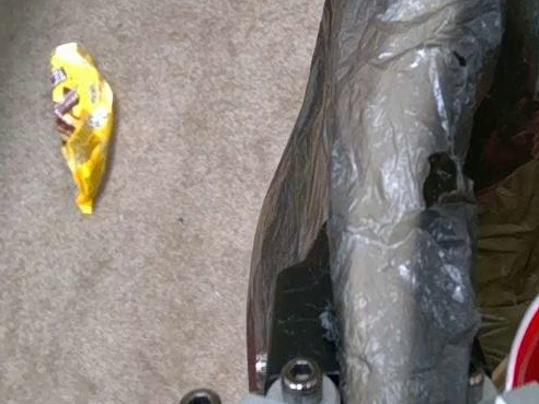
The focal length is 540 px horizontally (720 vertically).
Edge to edge, the yellow snack wrapper spans 2.8 inches.
From the viewpoint of this photo, the yellow snack wrapper is 24.9 inches away.
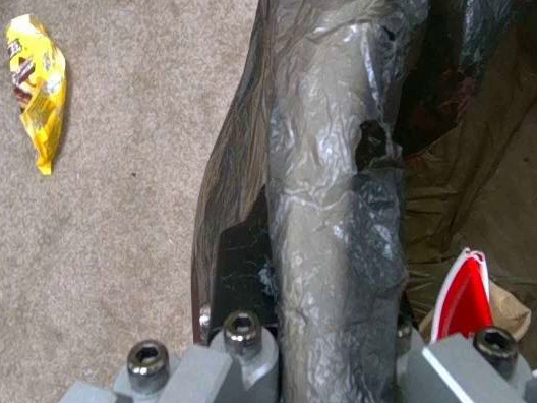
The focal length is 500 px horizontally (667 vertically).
From the viewpoint of this photo, the yellow snack wrapper is 25.1 inches away.
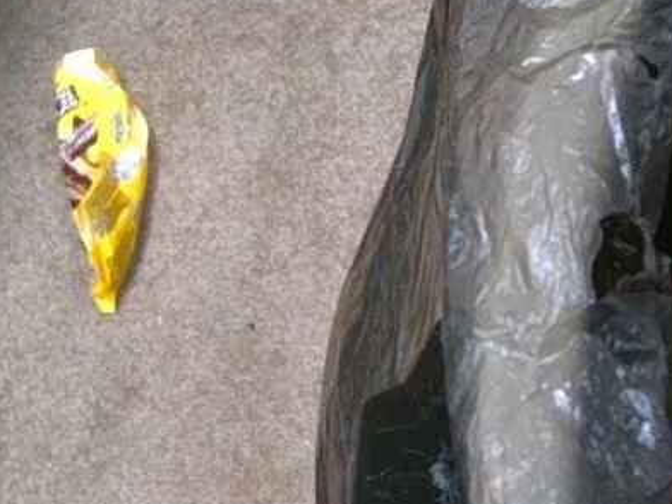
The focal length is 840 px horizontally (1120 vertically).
From the viewpoint of this photo, the yellow wrapper is 25.0 inches away.
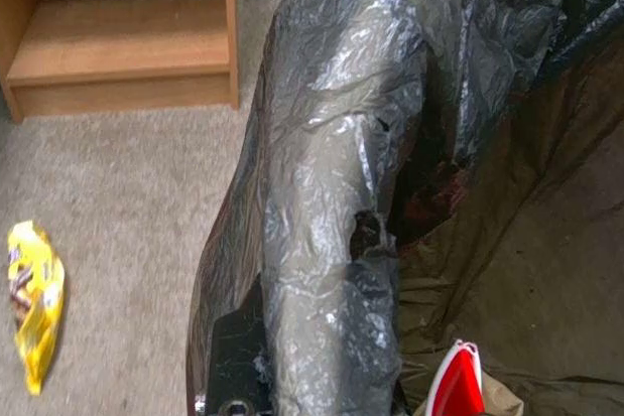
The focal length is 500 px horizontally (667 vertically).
From the viewpoint of this photo, the yellow wrapper is 24.4 inches away.
